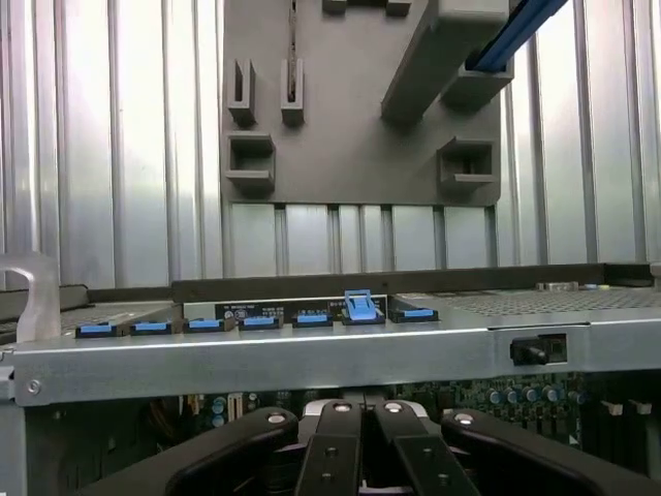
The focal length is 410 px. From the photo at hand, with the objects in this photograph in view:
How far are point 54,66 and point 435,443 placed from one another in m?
0.371

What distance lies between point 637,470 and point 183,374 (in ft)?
1.092

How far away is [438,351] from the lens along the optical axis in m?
0.136

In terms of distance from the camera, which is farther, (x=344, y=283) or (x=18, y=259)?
(x=344, y=283)

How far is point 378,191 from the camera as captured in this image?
0.309 meters

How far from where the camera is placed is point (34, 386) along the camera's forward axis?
131mm

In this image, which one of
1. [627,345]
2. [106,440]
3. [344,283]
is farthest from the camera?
[344,283]

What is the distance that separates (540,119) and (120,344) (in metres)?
0.328

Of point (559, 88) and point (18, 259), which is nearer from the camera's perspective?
point (18, 259)

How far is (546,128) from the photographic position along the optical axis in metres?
0.317

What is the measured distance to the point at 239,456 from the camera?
0.089 m

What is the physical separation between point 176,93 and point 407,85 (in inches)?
7.01

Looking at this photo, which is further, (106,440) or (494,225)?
(494,225)

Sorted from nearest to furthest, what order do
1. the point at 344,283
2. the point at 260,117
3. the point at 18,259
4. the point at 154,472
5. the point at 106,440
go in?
the point at 154,472
the point at 18,259
the point at 106,440
the point at 344,283
the point at 260,117

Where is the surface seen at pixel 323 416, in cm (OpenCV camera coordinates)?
(-0.2, 4.3, 10.6)

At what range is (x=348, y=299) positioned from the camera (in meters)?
0.178

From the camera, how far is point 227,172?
265 millimetres

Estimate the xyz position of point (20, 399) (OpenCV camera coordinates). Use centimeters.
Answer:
(-10.1, 4.8, 13.1)

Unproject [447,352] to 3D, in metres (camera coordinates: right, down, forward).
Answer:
(0.039, 0.033, 0.136)

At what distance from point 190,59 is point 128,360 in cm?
26.2

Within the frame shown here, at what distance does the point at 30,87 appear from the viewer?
1.007ft

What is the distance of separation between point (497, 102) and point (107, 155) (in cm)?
30.2

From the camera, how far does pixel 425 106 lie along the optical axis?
28.5 cm
